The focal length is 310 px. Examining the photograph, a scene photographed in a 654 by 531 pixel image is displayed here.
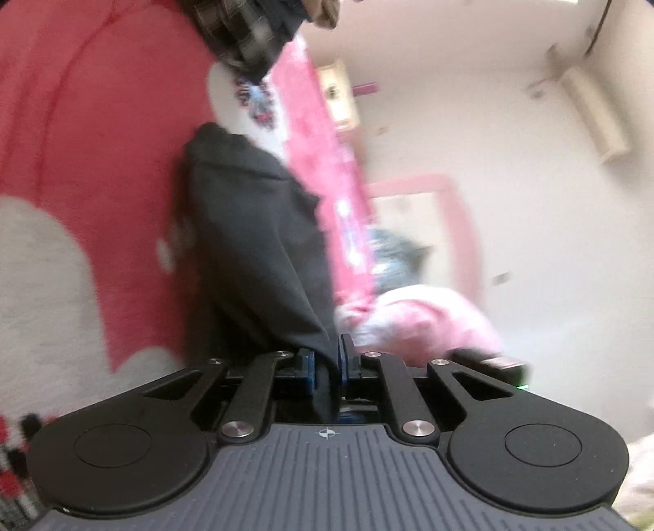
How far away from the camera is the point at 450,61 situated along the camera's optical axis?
157.9 cm

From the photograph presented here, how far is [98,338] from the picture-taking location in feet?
0.305

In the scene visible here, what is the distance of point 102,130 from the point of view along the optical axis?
101 millimetres

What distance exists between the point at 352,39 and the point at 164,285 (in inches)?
74.20

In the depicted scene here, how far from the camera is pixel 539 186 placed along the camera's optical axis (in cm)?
147.4

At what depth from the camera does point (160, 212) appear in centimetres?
14.4

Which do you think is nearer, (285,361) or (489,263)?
(285,361)

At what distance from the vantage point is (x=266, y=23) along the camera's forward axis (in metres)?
0.222

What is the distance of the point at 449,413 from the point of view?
0.073 metres

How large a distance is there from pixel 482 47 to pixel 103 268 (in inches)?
90.67

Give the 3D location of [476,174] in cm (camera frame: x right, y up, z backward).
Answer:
(83.0, 55.0, -154.8)

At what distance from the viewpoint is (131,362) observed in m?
0.108

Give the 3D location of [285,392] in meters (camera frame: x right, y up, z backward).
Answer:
(-0.015, -0.040, -0.093)

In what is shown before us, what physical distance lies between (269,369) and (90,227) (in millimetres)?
94

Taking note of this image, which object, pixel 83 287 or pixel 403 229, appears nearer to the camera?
pixel 83 287

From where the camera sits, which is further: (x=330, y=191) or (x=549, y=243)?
(x=549, y=243)

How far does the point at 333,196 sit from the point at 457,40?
1709 mm

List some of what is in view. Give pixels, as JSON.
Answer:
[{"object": "dark garment", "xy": [261, 228]}]
